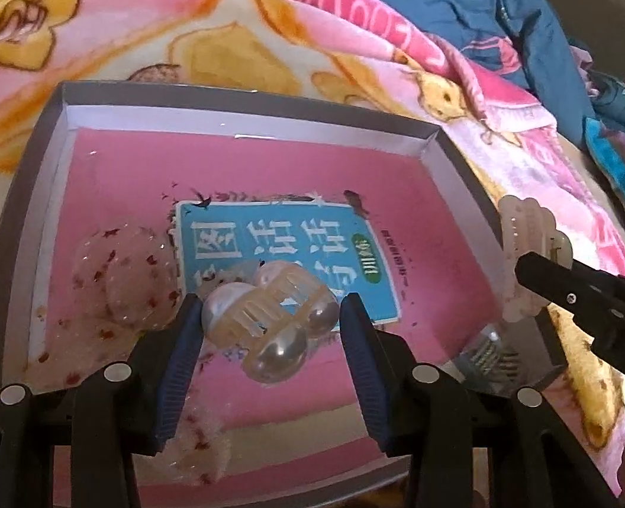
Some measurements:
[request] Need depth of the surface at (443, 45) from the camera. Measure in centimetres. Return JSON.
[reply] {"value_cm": 42}
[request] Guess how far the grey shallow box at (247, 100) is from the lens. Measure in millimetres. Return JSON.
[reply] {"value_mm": 226}
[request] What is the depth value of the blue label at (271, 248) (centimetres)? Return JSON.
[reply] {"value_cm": 20}
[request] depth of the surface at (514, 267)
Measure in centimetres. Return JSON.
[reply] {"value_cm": 19}
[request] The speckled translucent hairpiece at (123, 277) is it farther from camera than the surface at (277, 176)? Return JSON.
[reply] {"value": false}
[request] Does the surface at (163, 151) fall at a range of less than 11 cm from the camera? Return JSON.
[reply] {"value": false}
